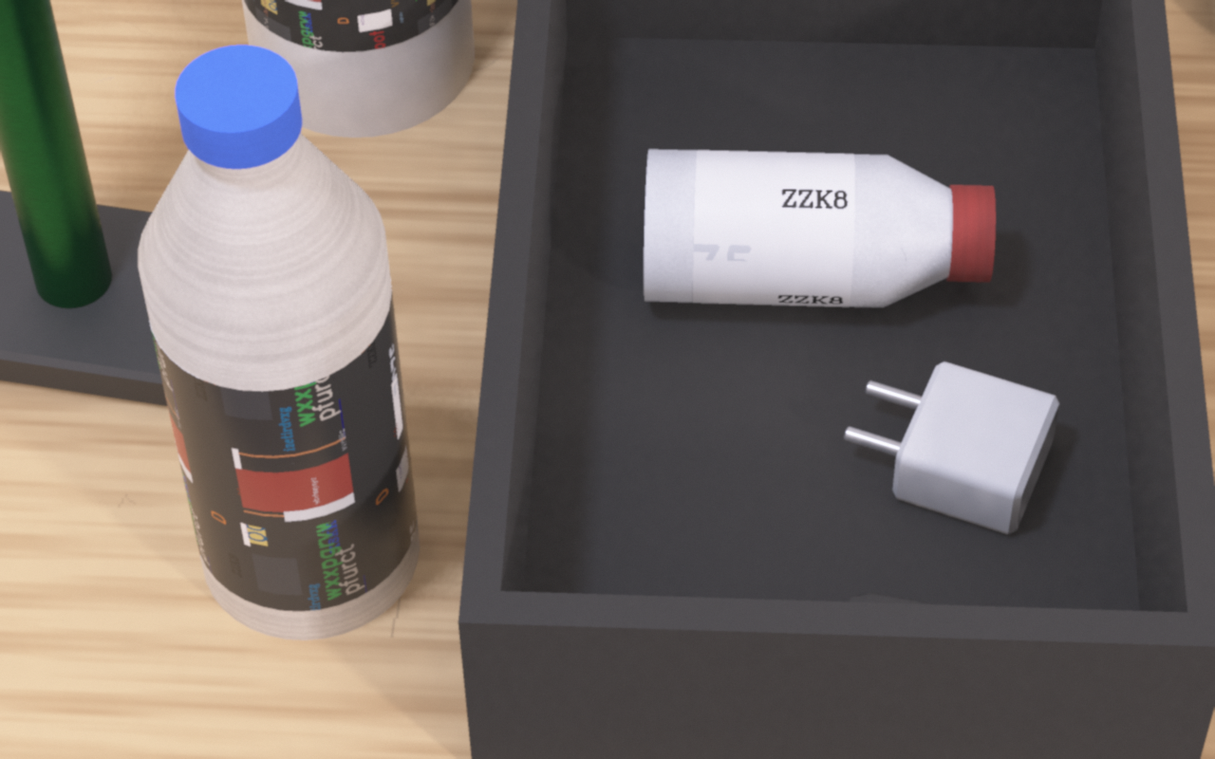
- How far does the camera sit from pixel (523, 249)?
- 0.840 meters.
- How far away does the charger seen at (968, 445) sit from the point where this was shot?
- 0.855 meters.
- How far away from the viewer does the bottle seen at (807, 229) sit?
- 0.884 meters.
